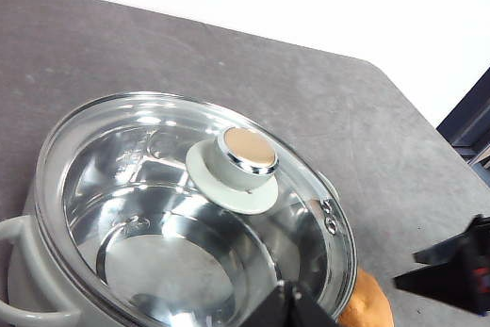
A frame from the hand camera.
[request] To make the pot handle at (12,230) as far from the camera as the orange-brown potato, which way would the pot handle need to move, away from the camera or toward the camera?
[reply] Away from the camera.
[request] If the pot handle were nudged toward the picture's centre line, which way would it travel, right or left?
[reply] Right.
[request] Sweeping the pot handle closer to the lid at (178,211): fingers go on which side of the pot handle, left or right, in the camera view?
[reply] Left.
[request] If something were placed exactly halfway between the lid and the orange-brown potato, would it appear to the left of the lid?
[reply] No.
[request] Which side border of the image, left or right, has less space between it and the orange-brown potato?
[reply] Right.
